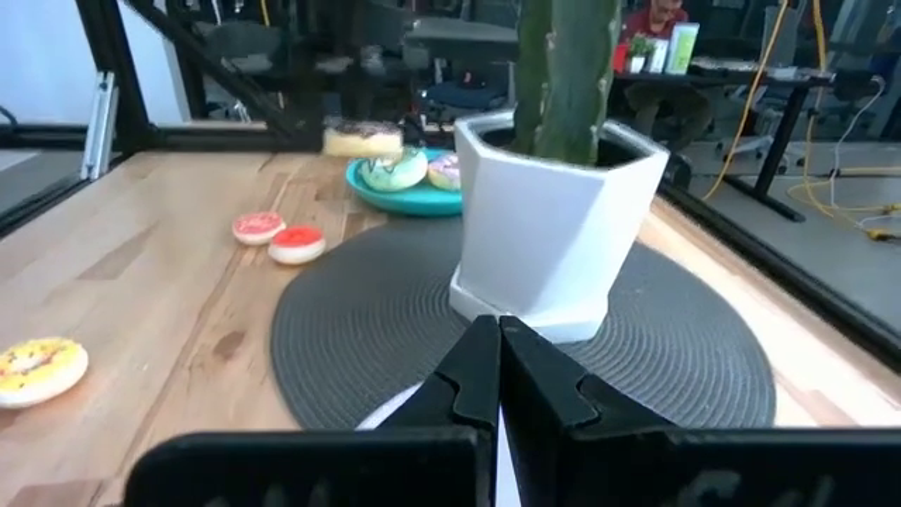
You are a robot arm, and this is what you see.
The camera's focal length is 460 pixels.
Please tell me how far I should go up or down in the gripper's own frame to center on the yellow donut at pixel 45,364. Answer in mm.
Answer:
Move 101 millimeters down.
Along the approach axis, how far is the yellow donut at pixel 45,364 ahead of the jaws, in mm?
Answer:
Roughly 136 millimeters ahead of the tips.
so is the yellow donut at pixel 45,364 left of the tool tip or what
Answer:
yep
